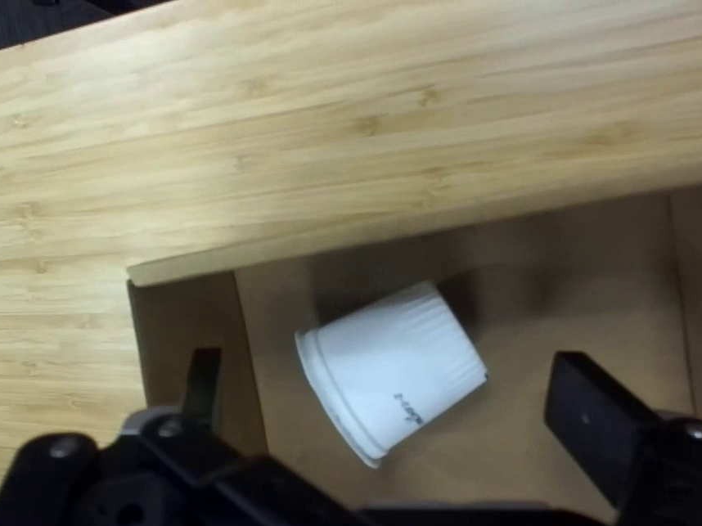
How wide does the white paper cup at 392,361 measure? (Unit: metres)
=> 0.047
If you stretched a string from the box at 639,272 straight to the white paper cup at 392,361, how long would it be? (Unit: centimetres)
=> 8.2
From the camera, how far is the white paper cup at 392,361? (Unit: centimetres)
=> 17.9
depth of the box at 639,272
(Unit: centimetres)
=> 18.6
